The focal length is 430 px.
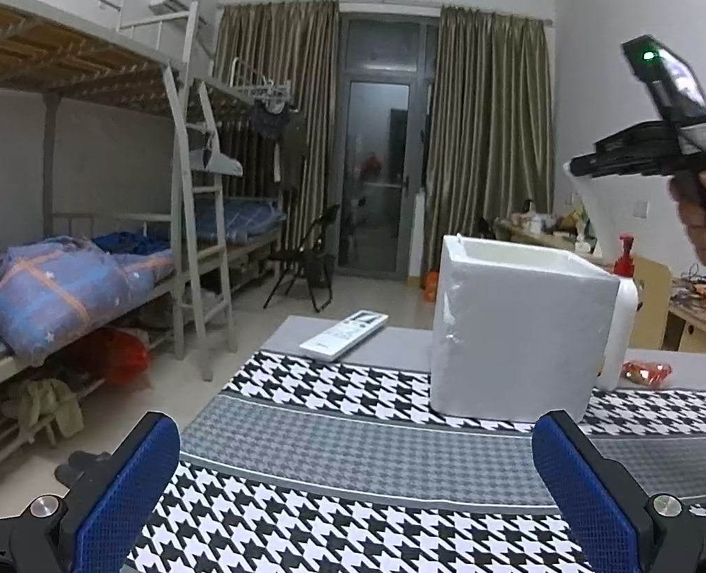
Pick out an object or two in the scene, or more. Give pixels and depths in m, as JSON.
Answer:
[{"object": "strip", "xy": [595, 209], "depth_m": 0.394}, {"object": "houndstooth cloth", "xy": [351, 528], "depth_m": 0.262}, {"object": "remote", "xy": [344, 336], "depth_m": 0.571}]

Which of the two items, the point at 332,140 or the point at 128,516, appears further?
the point at 332,140

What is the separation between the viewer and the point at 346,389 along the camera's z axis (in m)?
0.47

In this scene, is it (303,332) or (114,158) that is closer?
(303,332)

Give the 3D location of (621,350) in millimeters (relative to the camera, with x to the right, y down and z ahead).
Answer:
(339, 81, 461)

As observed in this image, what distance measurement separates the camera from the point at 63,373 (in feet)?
4.79

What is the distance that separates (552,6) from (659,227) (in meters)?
2.92

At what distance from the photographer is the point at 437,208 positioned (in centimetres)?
388.3

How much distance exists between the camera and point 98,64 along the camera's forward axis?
1533mm

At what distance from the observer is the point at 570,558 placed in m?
0.22

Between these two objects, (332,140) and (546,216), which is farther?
(332,140)

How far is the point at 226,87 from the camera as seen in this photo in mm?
2356

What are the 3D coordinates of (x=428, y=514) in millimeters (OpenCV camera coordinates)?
(55, 167, 278)

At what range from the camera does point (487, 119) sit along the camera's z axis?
3687mm

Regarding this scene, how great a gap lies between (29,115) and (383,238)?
10.796ft

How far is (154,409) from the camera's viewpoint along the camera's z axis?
1648mm

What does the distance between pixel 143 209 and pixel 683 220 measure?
11.700ft

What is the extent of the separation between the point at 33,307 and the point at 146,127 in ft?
8.49
